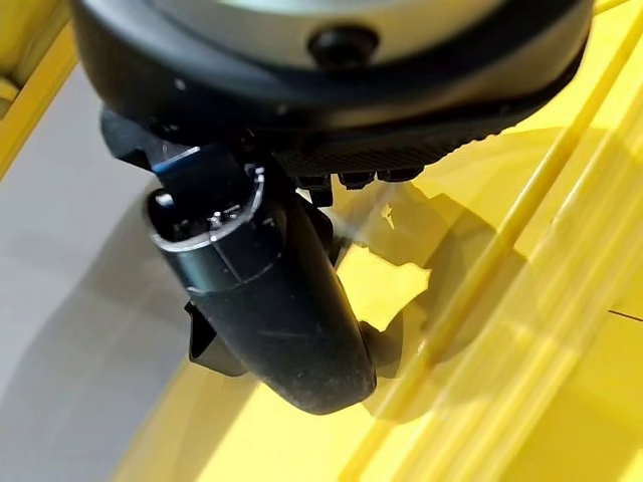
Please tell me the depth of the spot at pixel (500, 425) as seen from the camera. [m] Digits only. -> 0.095
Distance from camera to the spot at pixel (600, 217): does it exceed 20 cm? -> No.
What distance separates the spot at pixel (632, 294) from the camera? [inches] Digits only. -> 4.2
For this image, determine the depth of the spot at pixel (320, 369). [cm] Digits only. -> 7.9
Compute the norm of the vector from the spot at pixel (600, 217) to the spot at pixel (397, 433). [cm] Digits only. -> 9.4
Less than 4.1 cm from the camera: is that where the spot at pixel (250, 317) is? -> No.
